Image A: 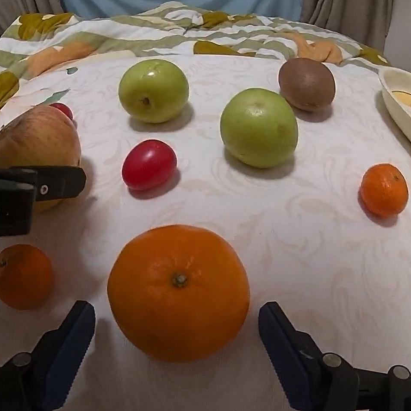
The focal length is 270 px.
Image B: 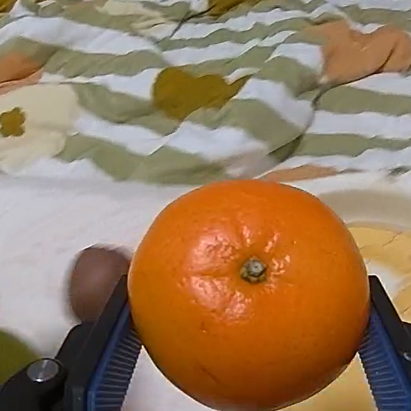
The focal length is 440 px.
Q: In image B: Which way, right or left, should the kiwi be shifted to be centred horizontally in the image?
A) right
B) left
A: A)
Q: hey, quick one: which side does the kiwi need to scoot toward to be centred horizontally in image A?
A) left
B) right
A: A)
